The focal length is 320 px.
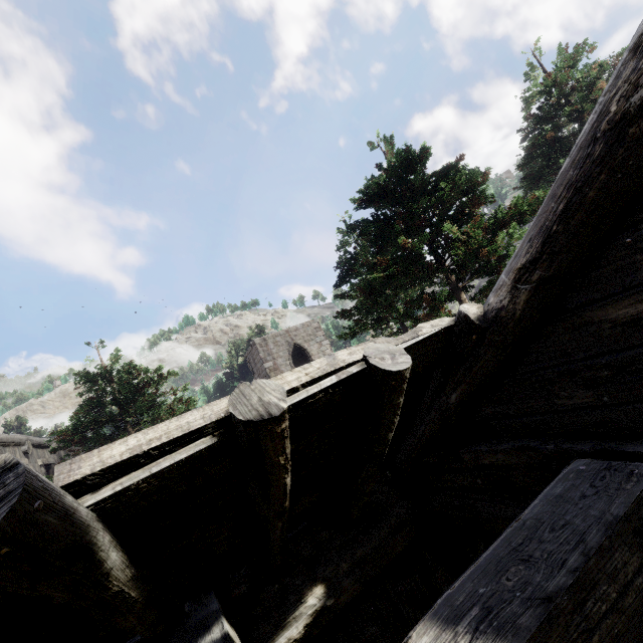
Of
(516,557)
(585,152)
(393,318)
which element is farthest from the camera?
(393,318)

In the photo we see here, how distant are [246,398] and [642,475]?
1927mm

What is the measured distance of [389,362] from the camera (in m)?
1.94

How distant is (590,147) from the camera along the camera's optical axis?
5.32 ft

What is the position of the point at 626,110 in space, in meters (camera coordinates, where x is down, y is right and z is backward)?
(-0.97, 1.41, -1.48)

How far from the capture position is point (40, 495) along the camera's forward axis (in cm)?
98

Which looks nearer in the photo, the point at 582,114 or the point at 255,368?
the point at 582,114

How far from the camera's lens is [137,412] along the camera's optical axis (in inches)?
440

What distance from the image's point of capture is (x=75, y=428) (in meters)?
10.5

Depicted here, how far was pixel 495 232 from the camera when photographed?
26.5 feet

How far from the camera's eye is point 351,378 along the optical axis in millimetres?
1970

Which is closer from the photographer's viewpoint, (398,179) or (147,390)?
(398,179)

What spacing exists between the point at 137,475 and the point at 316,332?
2621cm

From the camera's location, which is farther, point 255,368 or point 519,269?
point 255,368

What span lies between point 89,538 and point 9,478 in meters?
0.46

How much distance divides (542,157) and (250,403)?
16.9 m

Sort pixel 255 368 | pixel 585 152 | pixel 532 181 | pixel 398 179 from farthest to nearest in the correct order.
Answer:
pixel 255 368
pixel 532 181
pixel 398 179
pixel 585 152

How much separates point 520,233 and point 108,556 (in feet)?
25.5

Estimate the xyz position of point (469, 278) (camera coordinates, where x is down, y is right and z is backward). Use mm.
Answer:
(-1263, 4383, -9508)

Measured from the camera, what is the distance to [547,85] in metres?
12.9

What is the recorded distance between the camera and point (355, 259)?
724 inches

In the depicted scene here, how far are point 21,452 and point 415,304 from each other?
44.9ft

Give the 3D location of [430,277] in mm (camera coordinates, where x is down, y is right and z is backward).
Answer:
(-1227, 3060, -9023)
